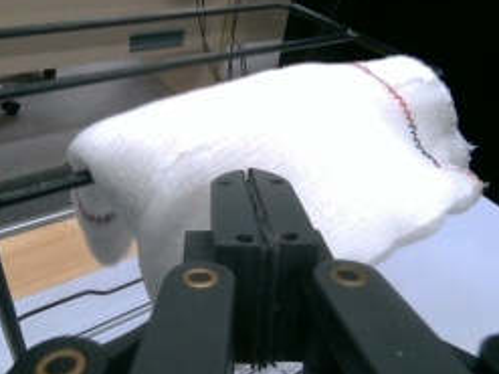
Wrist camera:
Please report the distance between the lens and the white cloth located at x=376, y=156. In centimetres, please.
~14.4 cm
